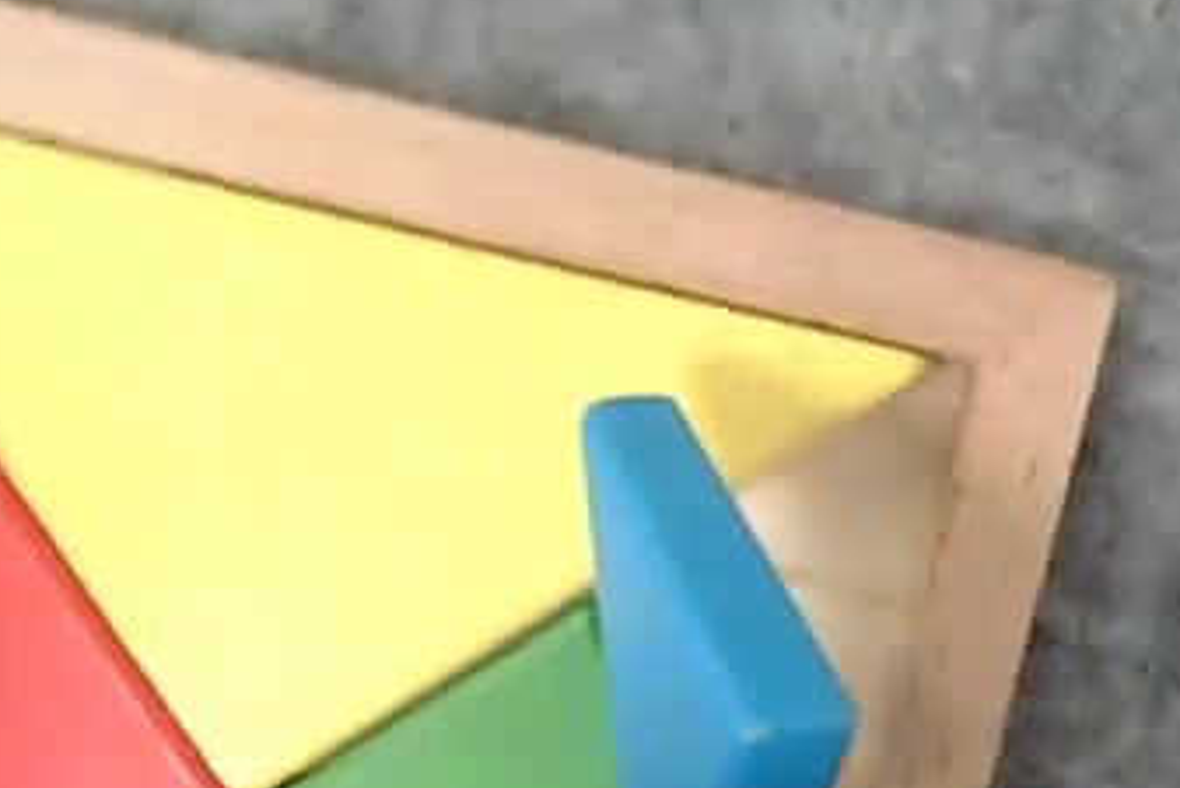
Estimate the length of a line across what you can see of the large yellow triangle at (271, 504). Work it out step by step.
Actual size ≈ 4.8 cm
Edge pixels: (210, 760), (341, 219)
Size in pixels = √((341 − 210)² + (760 − 219)²) = 557 px
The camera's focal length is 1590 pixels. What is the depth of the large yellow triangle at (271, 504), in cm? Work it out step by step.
Distance from the camera = focal length × actual size ÷ size in pixels = 1590 × 4.8 ÷ 557 = 13.7 cm
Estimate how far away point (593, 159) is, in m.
0.132
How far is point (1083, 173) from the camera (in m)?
0.137
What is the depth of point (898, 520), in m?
0.137
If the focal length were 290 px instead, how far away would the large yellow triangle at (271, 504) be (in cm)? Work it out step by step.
Distance from the camera = focal length × actual size ÷ size in pixels = 290 × 4.8 ÷ 557 = 2.5 cm
